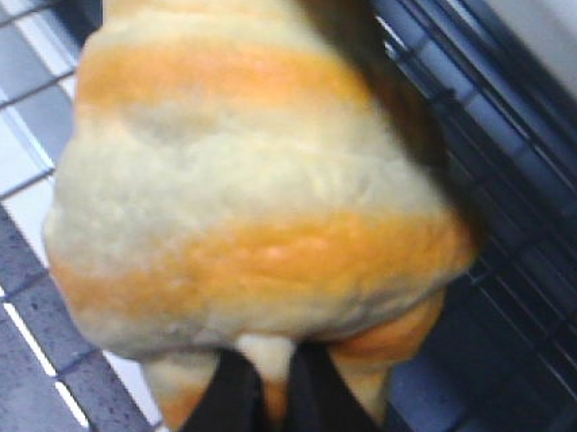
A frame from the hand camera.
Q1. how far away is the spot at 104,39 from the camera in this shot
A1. approximately 4.5 inches

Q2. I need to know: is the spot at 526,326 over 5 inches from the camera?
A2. yes

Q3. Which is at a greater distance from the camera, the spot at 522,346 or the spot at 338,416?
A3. the spot at 522,346

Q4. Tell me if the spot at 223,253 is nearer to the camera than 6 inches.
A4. yes

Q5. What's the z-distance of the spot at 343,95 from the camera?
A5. approximately 4.4 inches

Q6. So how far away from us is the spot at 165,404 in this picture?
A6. approximately 4.6 inches

